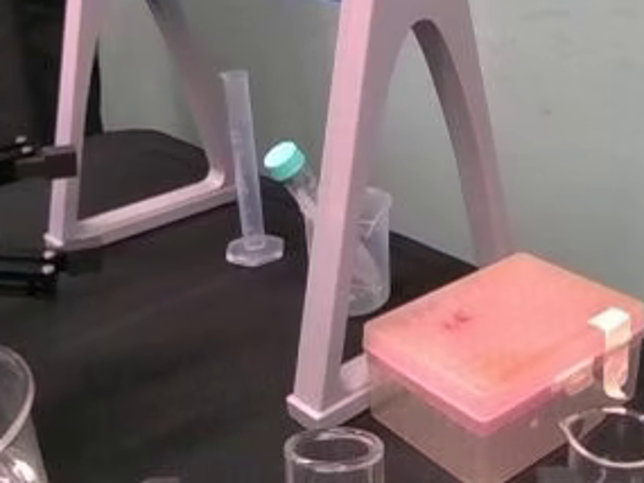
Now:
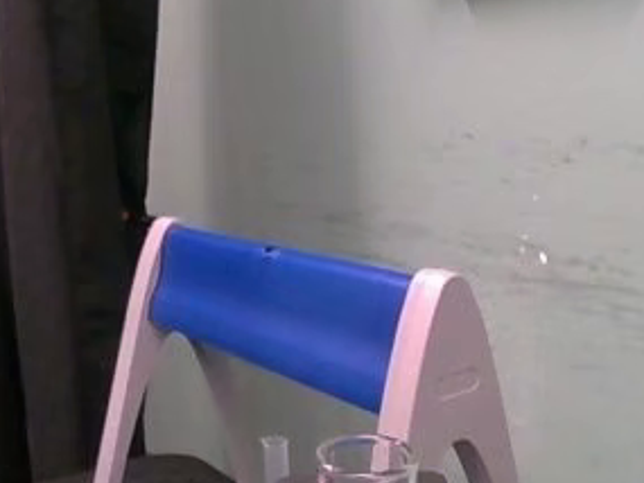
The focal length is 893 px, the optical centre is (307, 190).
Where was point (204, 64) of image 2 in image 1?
out of view
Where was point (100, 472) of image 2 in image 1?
[61, 122]
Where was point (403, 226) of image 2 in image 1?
out of view
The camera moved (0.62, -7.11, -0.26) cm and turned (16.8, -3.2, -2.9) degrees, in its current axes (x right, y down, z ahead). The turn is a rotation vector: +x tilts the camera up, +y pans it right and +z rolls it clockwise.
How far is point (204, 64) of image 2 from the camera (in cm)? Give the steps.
Same point in image 1: out of view, so can't triangulate
Depth ≈ 136.2 cm
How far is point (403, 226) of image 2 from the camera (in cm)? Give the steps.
Same point in image 1: out of view, so can't triangulate
Depth ≈ 101.5 cm
